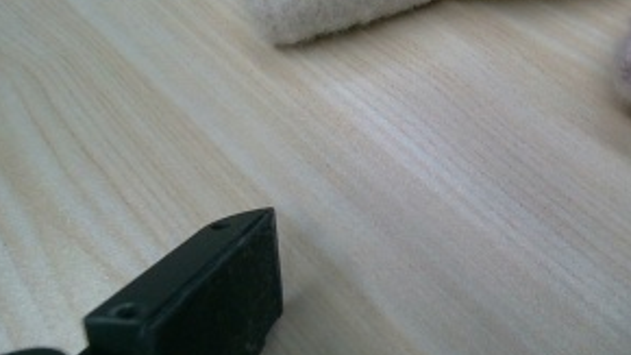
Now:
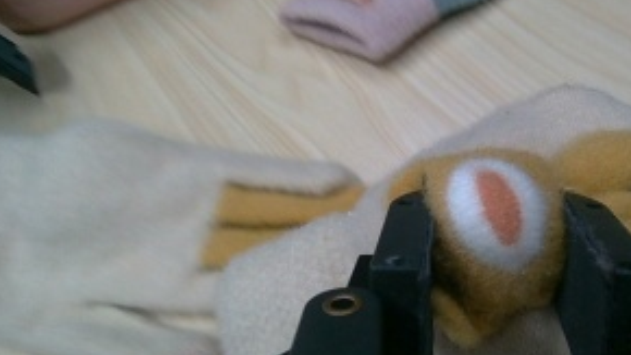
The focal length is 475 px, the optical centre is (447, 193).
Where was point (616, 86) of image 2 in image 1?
out of view
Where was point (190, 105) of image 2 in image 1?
out of view
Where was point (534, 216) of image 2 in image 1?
out of view
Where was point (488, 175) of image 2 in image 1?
out of view
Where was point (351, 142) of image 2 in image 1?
out of view
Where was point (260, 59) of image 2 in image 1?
out of view
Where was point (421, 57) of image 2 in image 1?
out of view
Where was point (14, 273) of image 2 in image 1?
out of view
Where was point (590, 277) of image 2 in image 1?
on the gripper
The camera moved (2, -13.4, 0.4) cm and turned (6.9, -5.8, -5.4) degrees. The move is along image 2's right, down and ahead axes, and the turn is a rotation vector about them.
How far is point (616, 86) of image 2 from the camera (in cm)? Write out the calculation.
In image 1: out of view, so can't triangulate
Depth ≈ 24.1 cm
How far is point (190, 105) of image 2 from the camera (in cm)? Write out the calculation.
In image 1: out of view, so can't triangulate
Depth ≈ 24.6 cm
